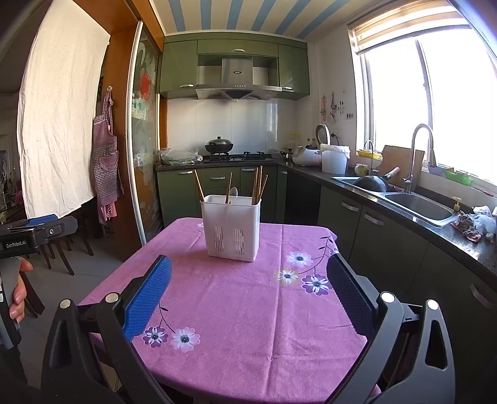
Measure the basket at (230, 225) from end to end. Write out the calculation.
True size ≈ 16.2 cm
Edges: (228, 258), (231, 196)
Apparent size = √((231 − 228)² + (258 − 196)²) = 62 px
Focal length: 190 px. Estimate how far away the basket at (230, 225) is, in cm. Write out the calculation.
Depth = focal length × true size / apparent size = 190 × 16.2 / 62 = 49.6 cm
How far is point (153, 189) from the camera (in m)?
1.793
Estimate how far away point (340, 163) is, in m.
1.299
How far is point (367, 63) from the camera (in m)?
1.151
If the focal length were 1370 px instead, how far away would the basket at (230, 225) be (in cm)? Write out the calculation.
Depth = focal length × true size / apparent size = 1370 × 16.2 / 62 = 358.0 cm
